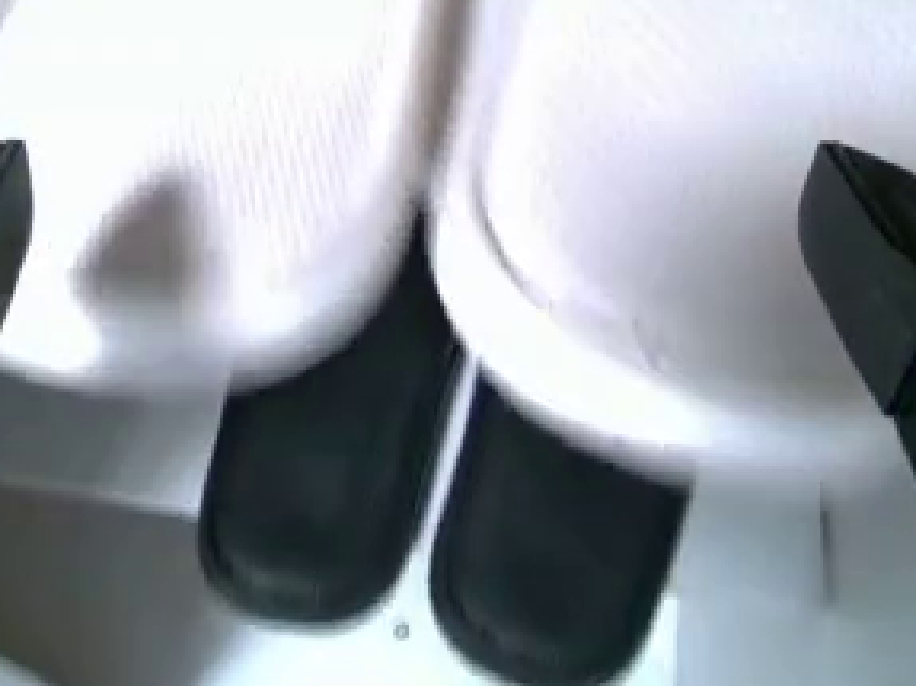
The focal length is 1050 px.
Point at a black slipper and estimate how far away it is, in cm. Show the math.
Pixel: (560, 531)
Edges: (507, 677), (581, 453)
Span in pixels = √((581 - 507)² + (677 - 453)²) = 236 px
Physical span ≈ 8.2 cm
Depth = focal length · physical span / span in pixels = 1050 · 8.2 / 236 = 36.5 cm
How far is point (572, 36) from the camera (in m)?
0.16
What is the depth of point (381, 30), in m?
0.17
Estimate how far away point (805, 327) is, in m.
0.13
